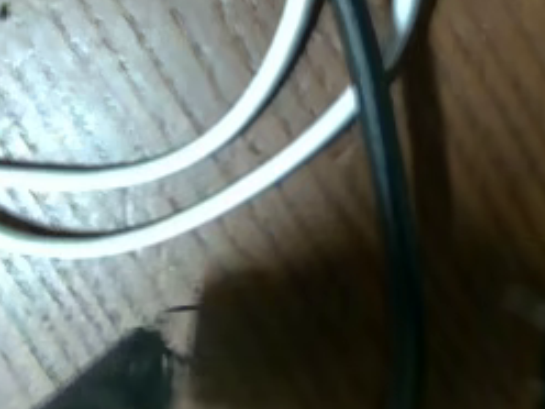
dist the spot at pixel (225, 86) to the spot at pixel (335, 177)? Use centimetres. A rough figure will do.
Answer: 2
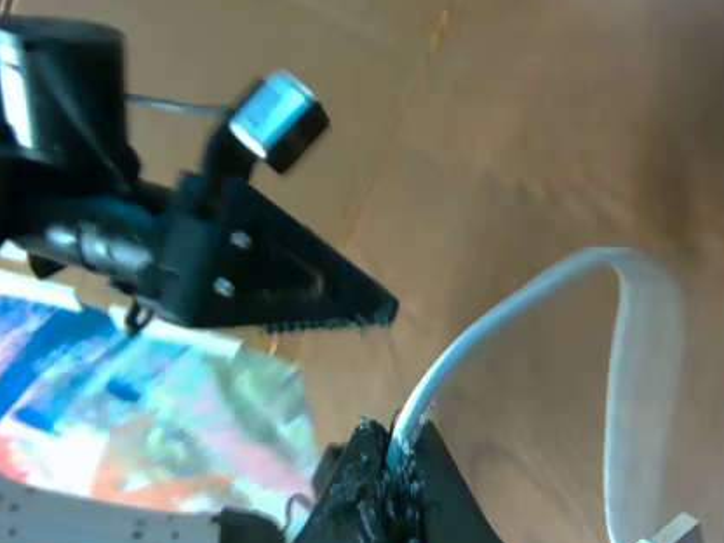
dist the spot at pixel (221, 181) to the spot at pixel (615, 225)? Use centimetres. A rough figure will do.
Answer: 28
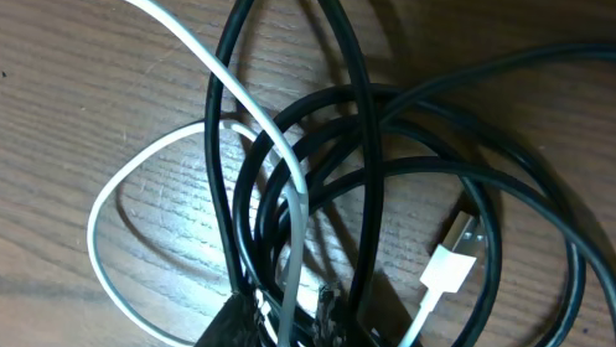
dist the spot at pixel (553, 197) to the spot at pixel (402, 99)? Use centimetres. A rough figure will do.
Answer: 5
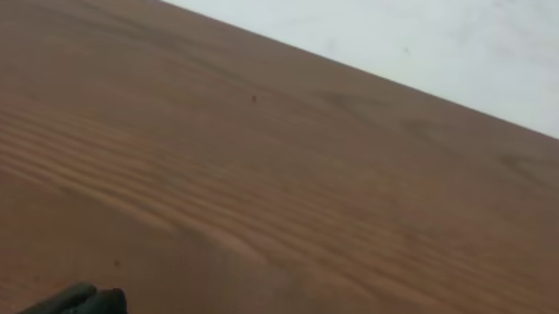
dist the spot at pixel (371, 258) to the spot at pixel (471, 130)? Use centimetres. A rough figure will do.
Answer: 28
